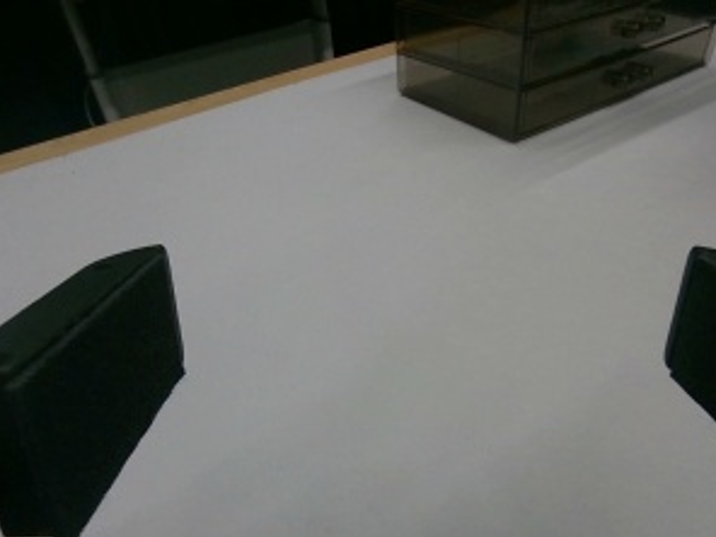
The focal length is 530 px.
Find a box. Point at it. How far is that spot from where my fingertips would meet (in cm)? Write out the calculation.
Where the fingertips would meet: pixel (410, 267), depth ≈ 10.8 cm
Box: pixel (557, 54), depth ≈ 34.1 cm
Ahead = object depth − fingertip depth = 34.1 − 10.8 = 23.3 cm
Right of the fingertips ≈ 10.6 cm
Down from the fingertips ≈ -14.9 cm
Total distance = √(ahead² + right² + down²) = √(23.3² + 10.6² + (-14.9)²) = 29.6 cm
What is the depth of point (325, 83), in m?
0.499
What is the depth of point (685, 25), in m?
0.412
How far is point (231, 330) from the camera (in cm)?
23.1
